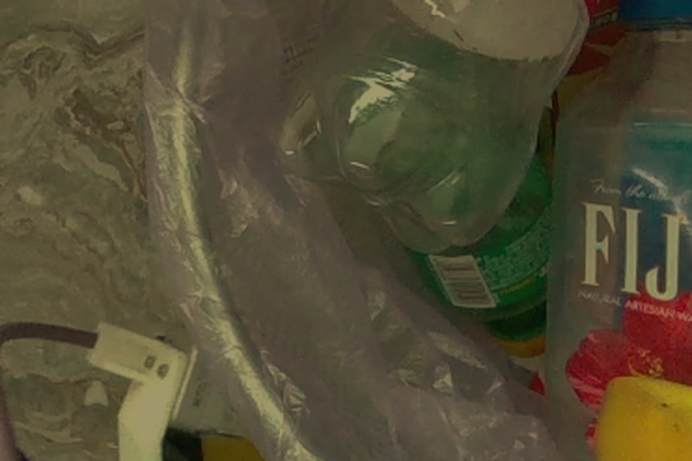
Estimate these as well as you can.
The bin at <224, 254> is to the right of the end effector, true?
no
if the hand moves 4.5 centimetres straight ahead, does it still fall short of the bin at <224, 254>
yes
